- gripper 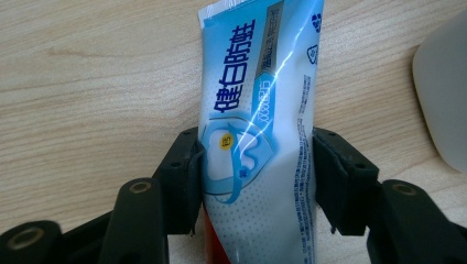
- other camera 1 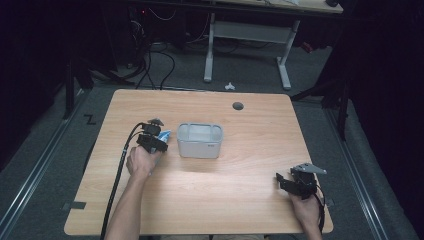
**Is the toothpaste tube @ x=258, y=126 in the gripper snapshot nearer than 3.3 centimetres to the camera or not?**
No.

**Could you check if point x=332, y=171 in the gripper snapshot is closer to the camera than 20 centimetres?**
Yes.

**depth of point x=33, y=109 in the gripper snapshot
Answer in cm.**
11.1 centimetres.

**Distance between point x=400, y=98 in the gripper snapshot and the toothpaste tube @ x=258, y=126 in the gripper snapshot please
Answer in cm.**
7.9 centimetres.

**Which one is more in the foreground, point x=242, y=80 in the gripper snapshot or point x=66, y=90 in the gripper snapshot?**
Point x=242, y=80 in the gripper snapshot.

